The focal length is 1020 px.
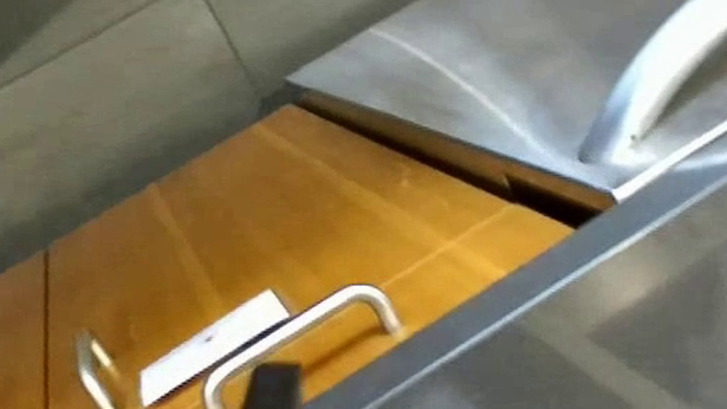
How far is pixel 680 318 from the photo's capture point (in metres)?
0.428

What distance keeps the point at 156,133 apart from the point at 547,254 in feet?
2.449

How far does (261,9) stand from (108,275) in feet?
1.355

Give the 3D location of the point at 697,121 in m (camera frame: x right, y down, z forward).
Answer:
(0.157, -0.039, 0.481)

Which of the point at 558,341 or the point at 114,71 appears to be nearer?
the point at 558,341

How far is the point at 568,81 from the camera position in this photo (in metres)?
0.631

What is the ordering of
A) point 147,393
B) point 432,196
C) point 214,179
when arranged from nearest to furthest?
point 147,393
point 432,196
point 214,179

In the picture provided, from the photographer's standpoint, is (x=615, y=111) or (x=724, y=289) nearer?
(x=724, y=289)

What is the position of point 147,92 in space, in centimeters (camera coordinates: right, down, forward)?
(-22.8, -11.8, 110.3)

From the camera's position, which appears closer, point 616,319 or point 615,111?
point 616,319

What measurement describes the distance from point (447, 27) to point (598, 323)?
0.561 meters

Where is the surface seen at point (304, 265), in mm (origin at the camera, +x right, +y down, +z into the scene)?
(-37, 39, 637)

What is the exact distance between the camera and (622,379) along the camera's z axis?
0.423m

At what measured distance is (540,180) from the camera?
53.5 cm

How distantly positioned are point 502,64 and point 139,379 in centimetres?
33.5

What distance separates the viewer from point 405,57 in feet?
2.953

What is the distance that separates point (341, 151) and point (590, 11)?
8.56 inches

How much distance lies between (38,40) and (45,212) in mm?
176

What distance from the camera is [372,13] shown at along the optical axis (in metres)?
1.166

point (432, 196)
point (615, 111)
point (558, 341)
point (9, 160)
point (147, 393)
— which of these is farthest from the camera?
point (9, 160)

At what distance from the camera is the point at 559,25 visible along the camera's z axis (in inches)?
29.81

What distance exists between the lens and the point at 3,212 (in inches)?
42.41

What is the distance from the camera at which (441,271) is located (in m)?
0.534
